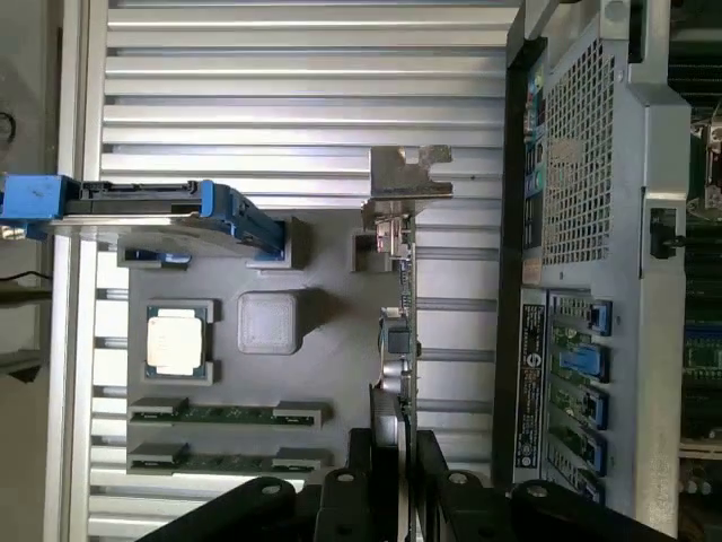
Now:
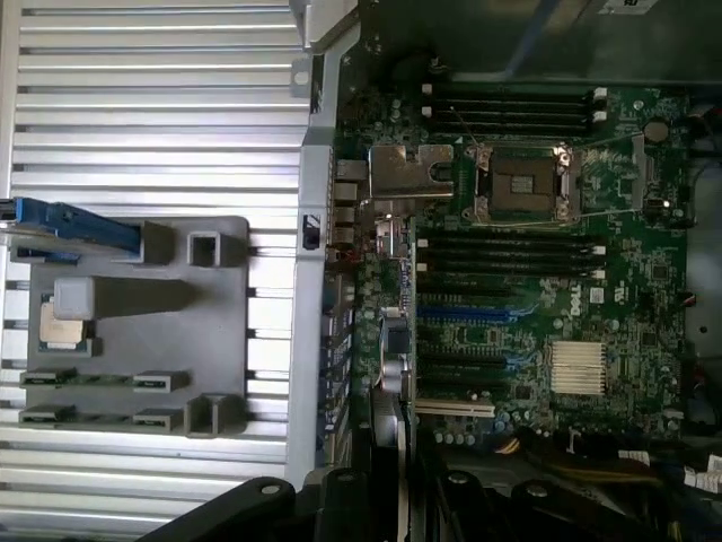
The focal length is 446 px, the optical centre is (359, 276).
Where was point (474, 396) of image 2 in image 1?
[712, 435]
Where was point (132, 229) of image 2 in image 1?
[277, 225]
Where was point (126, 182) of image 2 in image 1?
[247, 166]
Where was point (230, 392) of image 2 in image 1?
hidden
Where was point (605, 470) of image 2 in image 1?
out of view
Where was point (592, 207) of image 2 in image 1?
out of view
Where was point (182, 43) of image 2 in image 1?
out of view
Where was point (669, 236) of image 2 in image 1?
out of view
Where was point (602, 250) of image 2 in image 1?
out of view
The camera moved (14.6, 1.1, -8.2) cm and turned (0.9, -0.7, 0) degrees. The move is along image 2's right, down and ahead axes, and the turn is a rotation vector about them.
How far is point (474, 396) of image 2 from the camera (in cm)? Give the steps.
In image 1: (712, 435)
Lens distortion: small
Without the rotation = (712, 435) rotated by (-0.9, 0.7, 0) degrees = (723, 445)
Shift in x = 723 - 474 = 249 px
Pixels from centre = 723 - 359 = 364 px
Depth = (focal length * move right - pixels from centre * move ahead) / shift = (446 * 14.6 - 364 * (-8.2)) / 249 = (6511.6 - (-2984.8)) / 249 = 9496.4 / 249 = 38.1 cm
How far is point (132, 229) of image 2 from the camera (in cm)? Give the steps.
In image 1: (277, 225)
Lens distortion: small
Without the rotation = (277, 225) rotated by (-0.9, 0.7, 0) degrees = (283, 232)
Shift in x = 283 - 132 = 151 px
Pixels from centre = 283 - 359 = -76 px
Depth = (focal length * move right - pixels from centre * move ahead) / shift = (446 * 14.6 - (-76) * (-8.2)) / 151 = (6511.6 - 623.2) / 151 = 5888.4 / 151 = 39.0 cm
